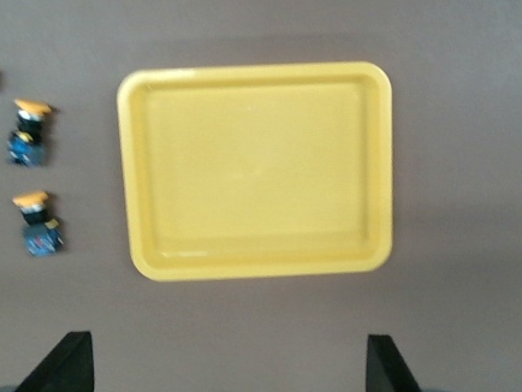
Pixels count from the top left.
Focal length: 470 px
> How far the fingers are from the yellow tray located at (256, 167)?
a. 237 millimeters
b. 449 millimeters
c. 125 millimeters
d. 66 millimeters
b. 449 millimeters
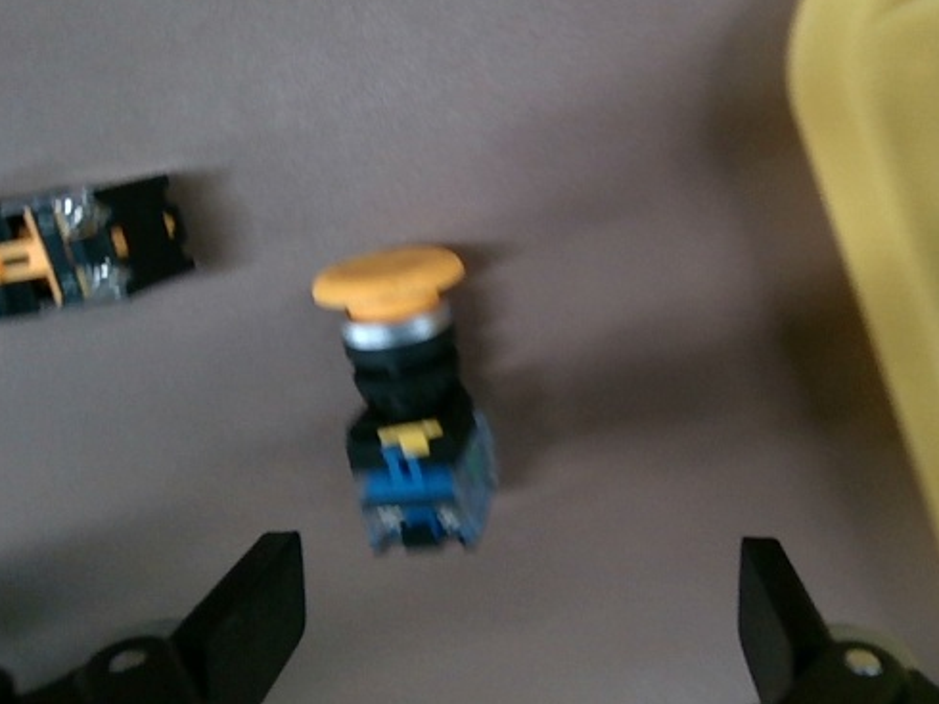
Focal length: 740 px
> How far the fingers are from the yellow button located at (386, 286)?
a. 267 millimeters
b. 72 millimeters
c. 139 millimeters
b. 72 millimeters
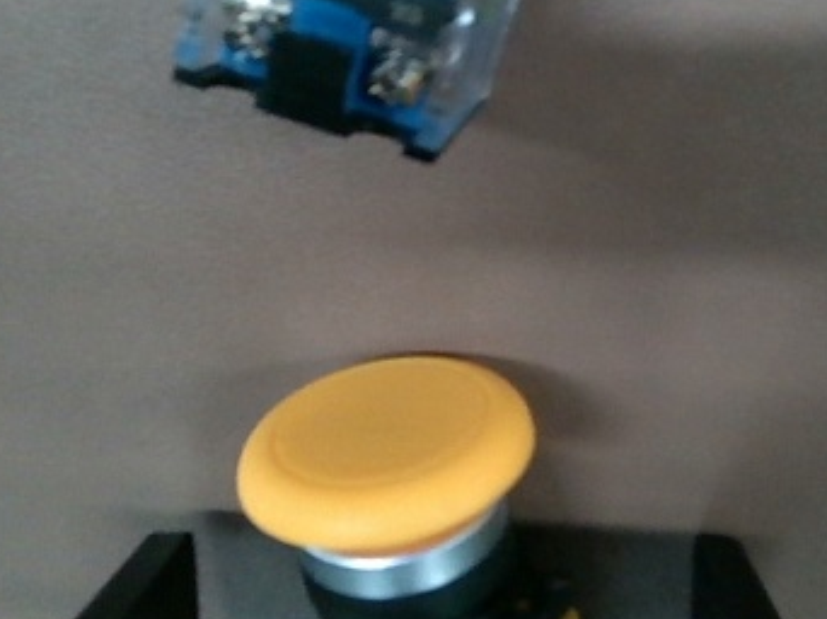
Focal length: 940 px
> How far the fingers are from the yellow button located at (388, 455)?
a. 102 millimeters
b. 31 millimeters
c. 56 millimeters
c. 56 millimeters
